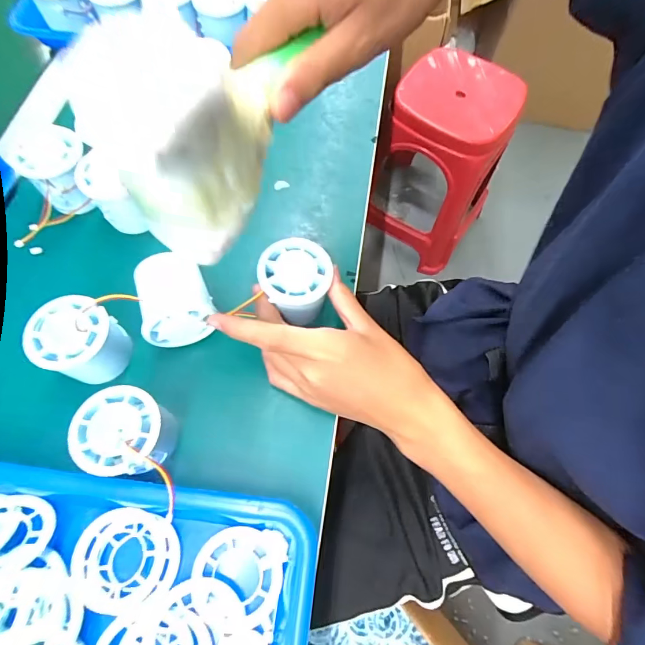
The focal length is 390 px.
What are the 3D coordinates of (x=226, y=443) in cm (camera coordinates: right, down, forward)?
(-7.3, 9.1, 29.3)

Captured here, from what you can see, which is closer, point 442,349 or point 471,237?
point 442,349

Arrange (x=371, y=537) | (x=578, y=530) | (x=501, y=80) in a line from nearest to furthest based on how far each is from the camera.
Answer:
(x=578, y=530) < (x=371, y=537) < (x=501, y=80)

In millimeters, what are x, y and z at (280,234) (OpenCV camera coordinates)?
(-41, -86, 377)

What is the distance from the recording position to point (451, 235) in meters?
1.113

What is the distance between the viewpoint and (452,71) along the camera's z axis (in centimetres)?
88.1

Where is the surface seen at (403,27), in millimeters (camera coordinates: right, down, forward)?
(43, -156, 204)

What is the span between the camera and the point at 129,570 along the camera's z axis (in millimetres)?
254

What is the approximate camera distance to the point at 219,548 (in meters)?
0.263

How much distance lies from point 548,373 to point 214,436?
0.257 meters

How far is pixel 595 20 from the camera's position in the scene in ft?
0.972

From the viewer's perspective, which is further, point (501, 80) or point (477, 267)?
point (477, 267)

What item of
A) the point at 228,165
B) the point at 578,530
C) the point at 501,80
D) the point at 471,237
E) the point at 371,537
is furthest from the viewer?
the point at 471,237

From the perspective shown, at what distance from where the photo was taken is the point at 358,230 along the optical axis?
1.235 feet

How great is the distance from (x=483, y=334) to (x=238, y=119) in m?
0.376

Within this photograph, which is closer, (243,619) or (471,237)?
(243,619)

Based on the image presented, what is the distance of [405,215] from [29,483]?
1.222m

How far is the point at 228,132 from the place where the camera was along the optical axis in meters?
0.169

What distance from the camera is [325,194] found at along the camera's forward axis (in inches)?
15.67

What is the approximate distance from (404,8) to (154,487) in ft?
1.035

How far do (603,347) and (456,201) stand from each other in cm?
85.7

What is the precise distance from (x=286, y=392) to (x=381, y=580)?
0.283 meters

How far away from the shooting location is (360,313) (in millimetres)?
300
